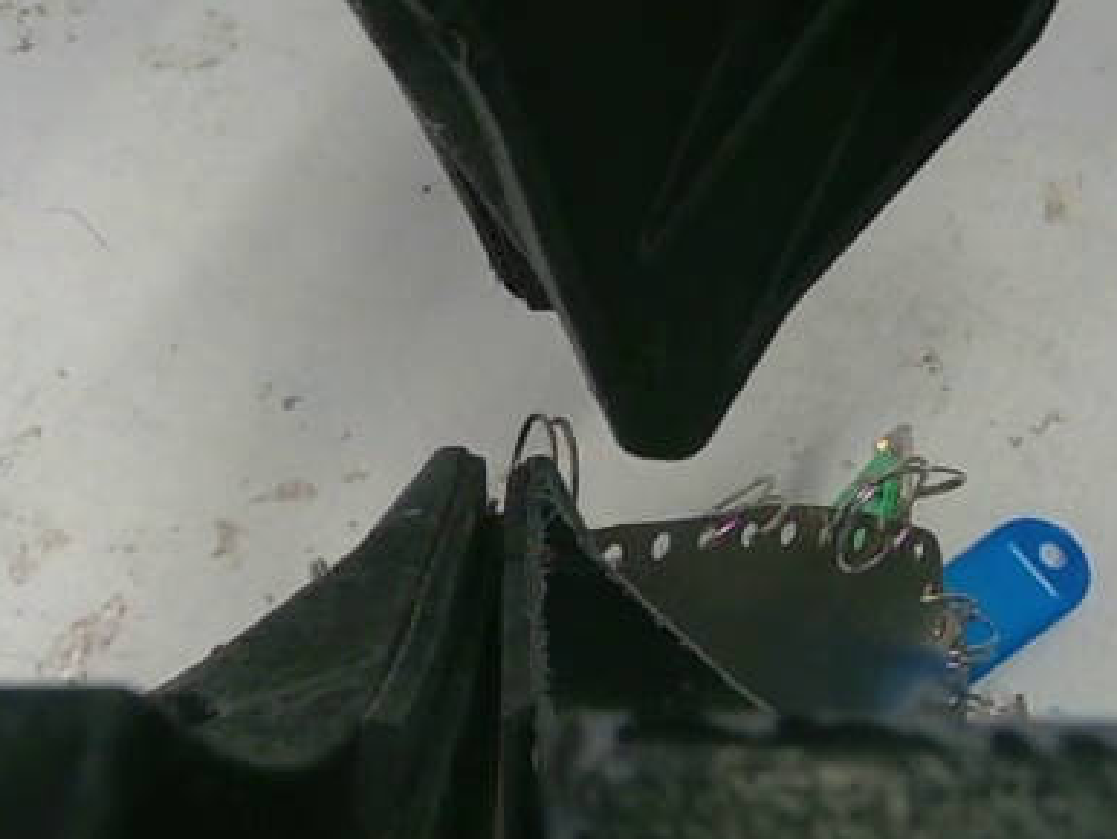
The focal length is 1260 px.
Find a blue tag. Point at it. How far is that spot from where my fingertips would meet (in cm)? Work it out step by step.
Where the fingertips would meet: at (500, 479), depth ≈ 14.9 cm
Blue tag: at (1022, 568), depth ≈ 25.9 cm
Ahead = object depth - fingertip depth = 25.9 - 14.9 = 11.0 cm
Right of the fingertips ≈ 10.5 cm
Down from the fingertips ≈ 3.1 cm
Total distance = sqrt(ahead^2 + right^2 + down^2) = sqrt(11.0^2 + 10.5^2 + 3.1^2) = 15.5 cm
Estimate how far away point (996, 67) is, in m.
0.136
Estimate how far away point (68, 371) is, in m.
0.278
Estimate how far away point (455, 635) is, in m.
0.098
